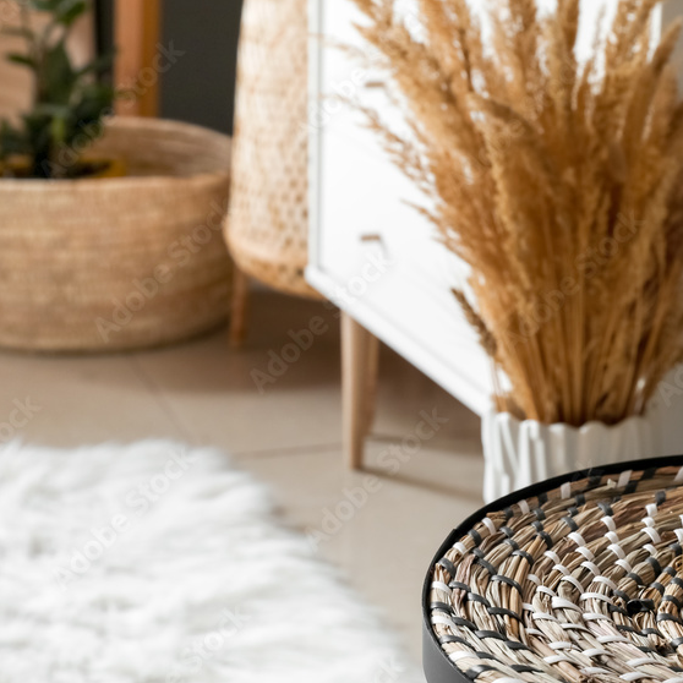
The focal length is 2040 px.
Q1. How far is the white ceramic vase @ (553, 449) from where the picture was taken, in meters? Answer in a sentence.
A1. I'd say 1.45 metres.

